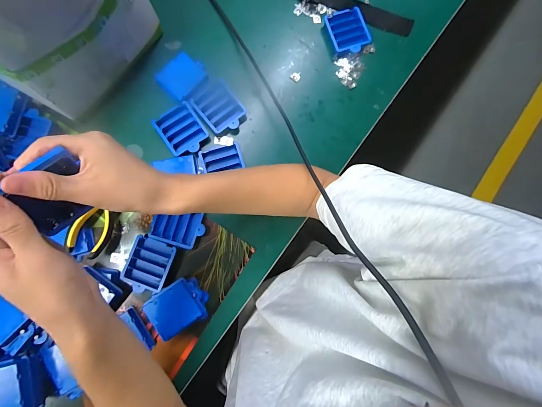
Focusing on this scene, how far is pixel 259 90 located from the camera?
0.493m

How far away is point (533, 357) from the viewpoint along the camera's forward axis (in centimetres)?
14.1

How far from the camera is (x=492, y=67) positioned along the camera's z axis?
1.361 metres

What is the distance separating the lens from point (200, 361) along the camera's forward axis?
0.430m

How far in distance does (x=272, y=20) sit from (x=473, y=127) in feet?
4.314

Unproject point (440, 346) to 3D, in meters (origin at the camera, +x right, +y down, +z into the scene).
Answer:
(0.107, 0.090, 0.179)

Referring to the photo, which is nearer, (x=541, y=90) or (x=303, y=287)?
(x=303, y=287)

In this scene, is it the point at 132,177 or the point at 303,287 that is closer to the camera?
the point at 132,177

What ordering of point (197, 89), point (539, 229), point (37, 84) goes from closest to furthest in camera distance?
point (539, 229), point (37, 84), point (197, 89)

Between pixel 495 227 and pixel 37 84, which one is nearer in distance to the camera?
pixel 495 227

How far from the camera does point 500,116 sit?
1374 mm

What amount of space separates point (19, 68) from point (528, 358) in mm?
503

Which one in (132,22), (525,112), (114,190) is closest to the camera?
(114,190)

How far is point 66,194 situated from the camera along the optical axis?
23.3 centimetres

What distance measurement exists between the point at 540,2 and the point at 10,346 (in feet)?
8.044

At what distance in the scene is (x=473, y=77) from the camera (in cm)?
137.8

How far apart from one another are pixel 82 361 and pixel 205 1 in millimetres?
541

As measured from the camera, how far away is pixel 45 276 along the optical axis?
21.5 cm

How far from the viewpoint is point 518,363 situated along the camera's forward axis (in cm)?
14.2

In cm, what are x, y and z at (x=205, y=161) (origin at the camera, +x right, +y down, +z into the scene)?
(-10.4, -6.6, 45.1)

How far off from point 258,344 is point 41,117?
1.590 feet

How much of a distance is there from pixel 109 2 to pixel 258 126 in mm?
250

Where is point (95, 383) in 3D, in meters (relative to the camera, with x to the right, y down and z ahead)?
(-0.162, 0.166, 0.260)
